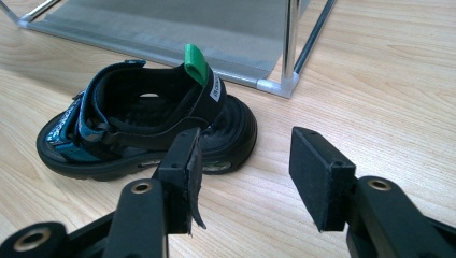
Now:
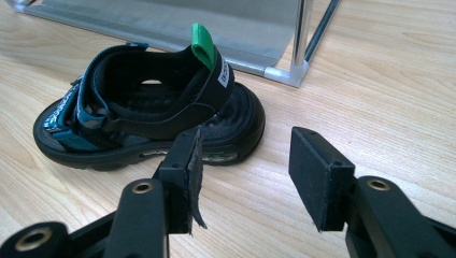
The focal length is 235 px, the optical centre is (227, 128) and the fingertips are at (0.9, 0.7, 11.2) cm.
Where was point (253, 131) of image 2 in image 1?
[245, 141]
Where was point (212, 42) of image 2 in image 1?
[204, 60]
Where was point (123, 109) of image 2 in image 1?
[121, 123]
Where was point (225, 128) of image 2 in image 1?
[219, 139]
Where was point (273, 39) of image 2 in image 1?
[266, 52]
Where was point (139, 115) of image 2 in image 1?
[136, 129]
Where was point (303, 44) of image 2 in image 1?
[292, 59]
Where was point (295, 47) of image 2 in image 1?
[284, 62]
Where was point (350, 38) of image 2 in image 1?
[338, 50]
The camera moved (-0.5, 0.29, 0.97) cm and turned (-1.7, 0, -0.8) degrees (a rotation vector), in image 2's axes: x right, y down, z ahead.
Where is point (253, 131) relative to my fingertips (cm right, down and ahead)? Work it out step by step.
In image 1: (245, 141)
Lens distortion: small
Without the rotation = (245, 141) rotated by (1.7, 0, 0.8) degrees = (245, 134)
Disparity in x = 245 - 253 = -8 px, too small to triangulate
Depth by eye ≈ 17.7 cm
Right of the camera = (x - centre x) × depth / focal length = (253 - 227) × 17.7 / 235 = 2.0 cm
Down from the camera = (y - centre y) × depth / focal length = (131 - 128) × 17.7 / 235 = 0.2 cm
Offset = (right, down, depth) - fingertips = (2.0, 0.2, 17.7) - (0.9, 0.7, 11.2) = (1.1, -0.5, 6.5) cm
Between the fingers? no
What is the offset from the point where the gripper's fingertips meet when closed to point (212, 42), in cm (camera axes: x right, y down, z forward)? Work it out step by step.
In image 1: (204, 60)
Lens distortion: small
Without the rotation = (204, 60) rotated by (1.7, 0, 0.8) degrees = (205, 52)
Disparity in y = 52 - 42 = 10 px
Pixels from centre = 52 - 128 = -76 px
Depth = (focal length × move down - pixels from centre × move ahead) / disparity = (235 × 0.29 - (-76) × 0.97) / 10 = (68.15 - (-73.72)) / 10 = 141.87 / 10 = 14.2 cm
Right of the camera = (x - centre x) × depth / focal length = (212 - 227) × 14.2 / 235 = -0.9 cm
Down from the camera = (y - centre y) × depth / focal length = (42 - 128) × 14.2 / 235 = -5.2 cm
Offset = (right, down, depth) - fingertips = (-0.9, -5.2, 14.2) - (0.9, 0.7, 11.2) = (-1.8, -5.9, 3.0) cm
Between the fingers? no
